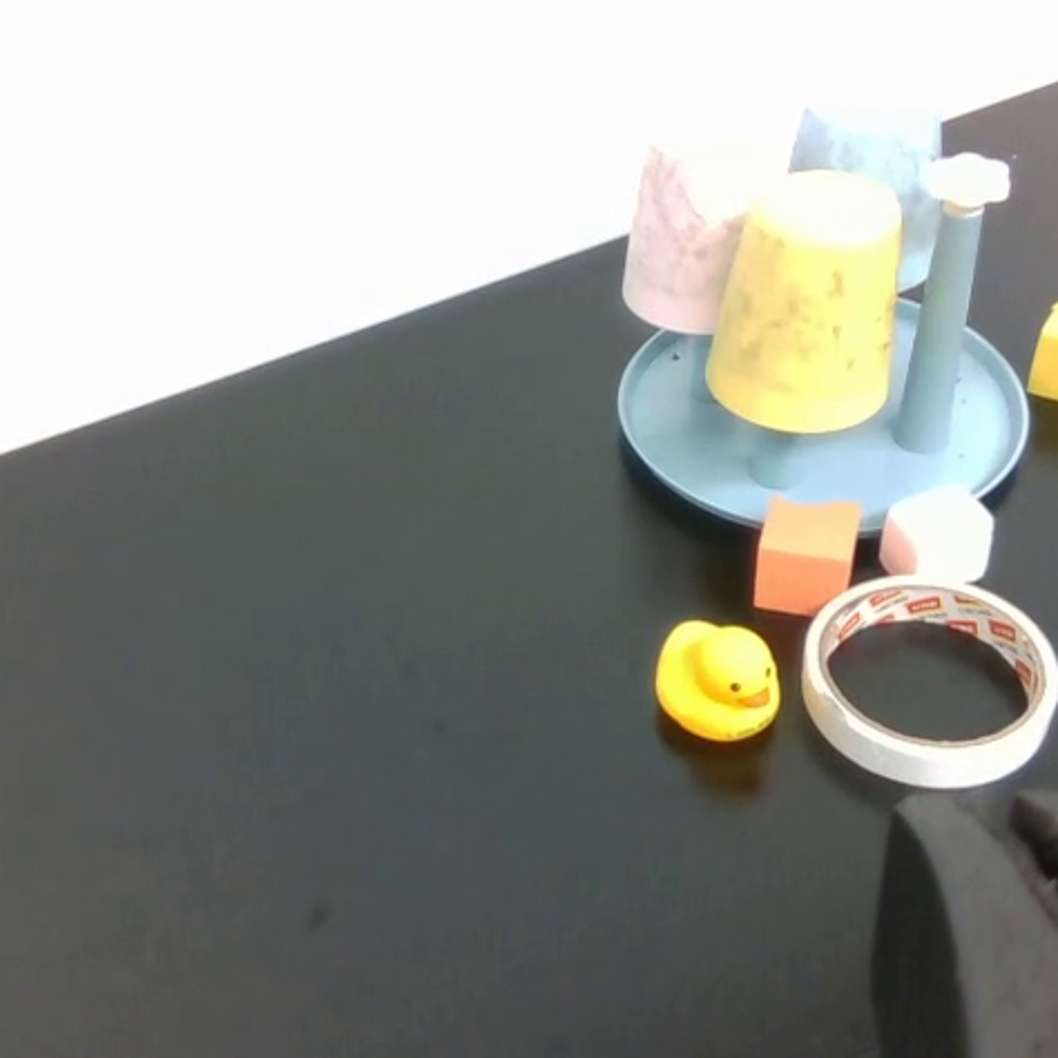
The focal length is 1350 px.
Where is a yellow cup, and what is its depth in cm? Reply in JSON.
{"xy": [802, 358], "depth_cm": 59.5}
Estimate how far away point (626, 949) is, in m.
0.49
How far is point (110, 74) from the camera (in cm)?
66.1
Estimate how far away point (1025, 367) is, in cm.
73.7
